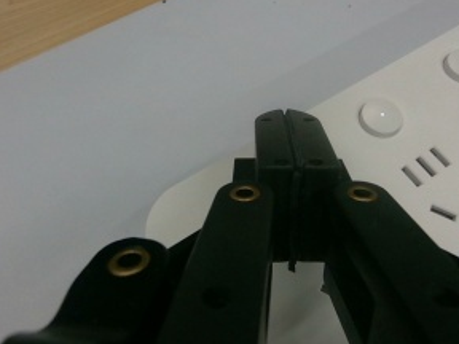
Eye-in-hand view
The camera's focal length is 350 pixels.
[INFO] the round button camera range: 11.9 cm
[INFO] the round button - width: 1.5 cm
